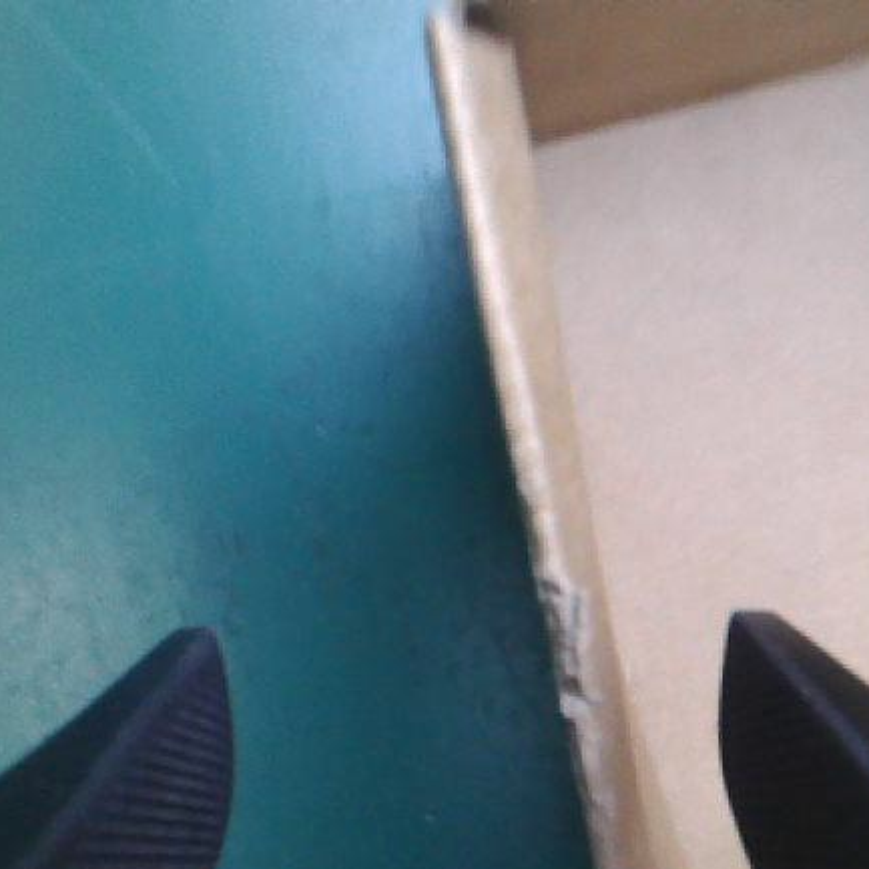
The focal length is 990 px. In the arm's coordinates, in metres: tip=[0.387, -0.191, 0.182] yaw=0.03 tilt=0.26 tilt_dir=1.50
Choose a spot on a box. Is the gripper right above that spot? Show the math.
Box: pixel (791, 245)
Going straight down, the gripper lands at: (459, 522)
Error right in the picture ≈ 0.074 m
Error up in the picture ≈ 0.060 m
Picture right, in the arm's axes = (cos(yaw), sin(yaw)) = (cos(0.03), sin(0.03)) = (1.000, 0.030)
Picture up, in the arm's axes = (-sin(yaw), cos(yaw)) = (-0.030, 1.000)
Move = error right × picture right + error up × picture up = 0.074 × (1.000, 0.030) + 0.060 × (-0.030, 1.000) = (0.072, 0.062) m
Target = tip + move = (0.387, -0.191) + (0.072, 0.062) = (0.459, -0.129) m
Length of the move = √(0.072² + 0.062²) = 0.095 m
Lined up (within 0.02 m)? 0.095 ≥ 0.02, so no
